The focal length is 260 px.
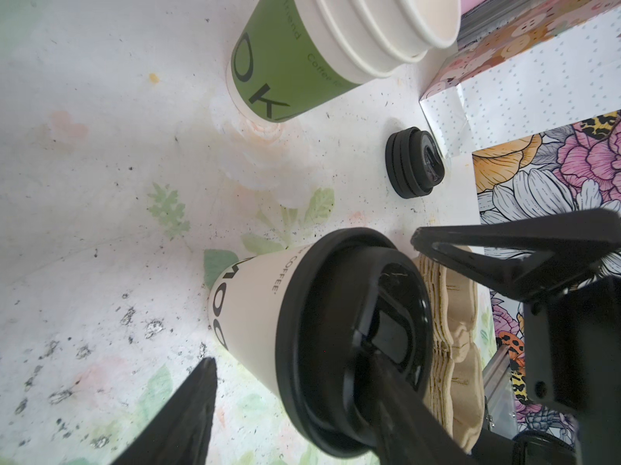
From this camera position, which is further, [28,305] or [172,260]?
[172,260]

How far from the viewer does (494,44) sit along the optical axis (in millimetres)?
420

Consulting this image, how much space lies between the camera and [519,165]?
0.624 meters

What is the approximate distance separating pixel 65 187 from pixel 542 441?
0.551 metres

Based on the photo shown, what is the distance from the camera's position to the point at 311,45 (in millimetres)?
135

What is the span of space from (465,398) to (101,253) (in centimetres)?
40.9

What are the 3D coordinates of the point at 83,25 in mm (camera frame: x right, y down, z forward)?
(-133, -113, 141)

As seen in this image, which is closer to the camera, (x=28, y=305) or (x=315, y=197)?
(x=28, y=305)

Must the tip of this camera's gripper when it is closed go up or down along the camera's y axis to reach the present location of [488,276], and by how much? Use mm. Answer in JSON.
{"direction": "up", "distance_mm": 24}

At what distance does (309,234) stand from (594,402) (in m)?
0.190

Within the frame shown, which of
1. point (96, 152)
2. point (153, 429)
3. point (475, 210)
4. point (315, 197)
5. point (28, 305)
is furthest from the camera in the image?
point (475, 210)

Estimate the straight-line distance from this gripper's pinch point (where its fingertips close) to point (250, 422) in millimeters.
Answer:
137

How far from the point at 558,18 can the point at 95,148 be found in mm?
524

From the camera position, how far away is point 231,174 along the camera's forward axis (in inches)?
7.82

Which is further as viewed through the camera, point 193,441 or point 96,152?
point 96,152

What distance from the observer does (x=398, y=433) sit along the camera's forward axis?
0.257ft

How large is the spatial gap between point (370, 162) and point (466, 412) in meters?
0.310

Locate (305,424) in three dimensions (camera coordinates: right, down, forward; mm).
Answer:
(-2, 62, 93)

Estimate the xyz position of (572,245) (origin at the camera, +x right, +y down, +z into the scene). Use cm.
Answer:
(11.3, 0.5, 12.1)

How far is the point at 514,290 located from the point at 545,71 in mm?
349

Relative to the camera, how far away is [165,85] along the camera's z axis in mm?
170

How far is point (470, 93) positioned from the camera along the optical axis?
401 millimetres

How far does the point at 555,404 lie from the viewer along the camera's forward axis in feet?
0.430

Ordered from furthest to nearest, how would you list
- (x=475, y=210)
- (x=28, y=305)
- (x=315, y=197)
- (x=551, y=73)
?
(x=475, y=210)
(x=551, y=73)
(x=315, y=197)
(x=28, y=305)

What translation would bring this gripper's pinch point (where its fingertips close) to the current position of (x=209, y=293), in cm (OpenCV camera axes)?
(-6.5, -0.8, 8.6)

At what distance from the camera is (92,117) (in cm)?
14.1

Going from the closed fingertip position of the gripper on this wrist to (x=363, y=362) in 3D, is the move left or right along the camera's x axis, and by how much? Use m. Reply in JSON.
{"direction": "right", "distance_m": 0.025}
